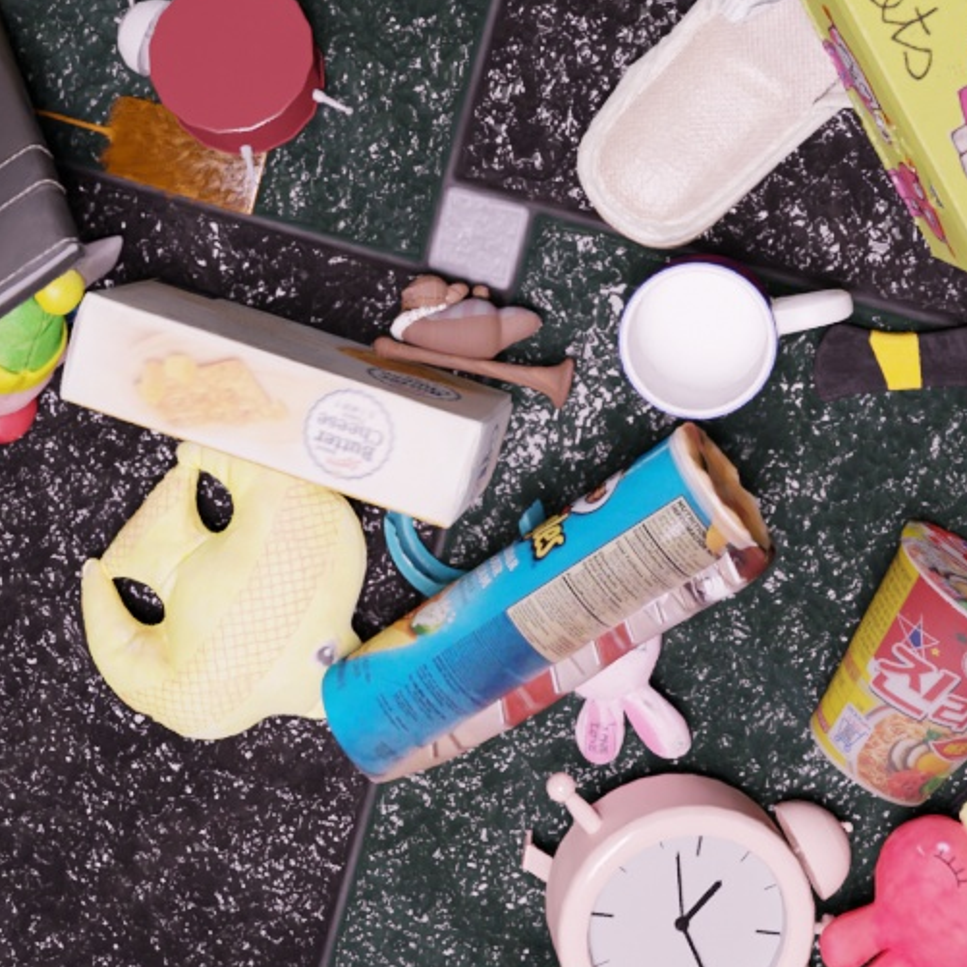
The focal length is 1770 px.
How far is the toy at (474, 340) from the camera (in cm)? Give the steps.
Edges: (374, 340), (569, 396)
True size ≈ 10.4 cm
Size in the image = √((569 − 374)² + (396 − 340)²) = 203 px
Depth = focal length × true size / size in the image = 1770 × 10.4 / 203 = 90.7 cm
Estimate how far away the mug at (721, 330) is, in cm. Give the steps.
Edges: (620, 315), (850, 315)
True size ≈ 11.3 cm
Size in the image = 850 − 620 = 230 px
Depth = focal length × true size / size in the image = 1770 × 11.3 / 230 = 87.0 cm
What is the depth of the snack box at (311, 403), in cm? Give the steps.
Edges: (73, 327), (493, 466)
True size ≈ 22.4 cm
Size in the image = √((493 − 73)² + (466 − 327)²) = 442 px
Depth = focal length × true size / size in the image = 1770 × 22.4 / 442 = 89.7 cm
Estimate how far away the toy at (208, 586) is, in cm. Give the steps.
Edges: (201, 445), (201, 740)
True size ≈ 15.6 cm
Size in the image = 740 − 445 = 295 px
Depth = focal length × true size / size in the image = 1770 × 15.6 / 295 = 93.6 cm
